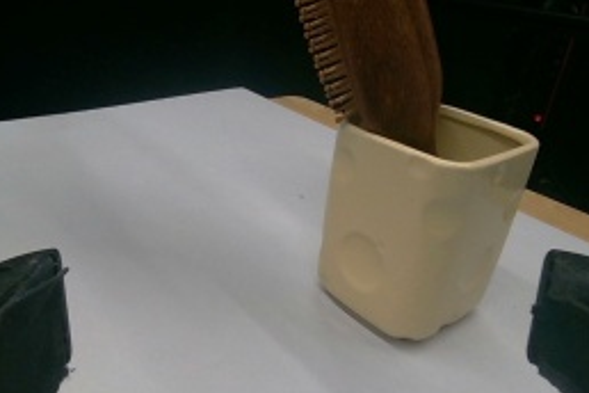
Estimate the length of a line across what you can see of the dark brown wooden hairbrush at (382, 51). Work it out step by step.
Physical size ≈ 5.8 cm
Edge pixels: (315, 68), (435, 38)
Apparent size = √((435 − 315)² + (68 − 38)²) = 124 px
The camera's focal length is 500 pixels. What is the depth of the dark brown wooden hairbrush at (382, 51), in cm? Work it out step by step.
Depth = focal length × physical size ÷ apparent size = 500 × 5.8 ÷ 124 = 23.4 cm
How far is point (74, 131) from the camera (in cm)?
51.0
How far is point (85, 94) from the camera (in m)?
0.771
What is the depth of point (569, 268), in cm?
7.9
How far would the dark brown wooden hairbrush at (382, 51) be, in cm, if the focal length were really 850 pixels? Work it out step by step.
Depth = focal length × physical size ÷ apparent size = 850 × 5.8 ÷ 124 = 39.8 cm
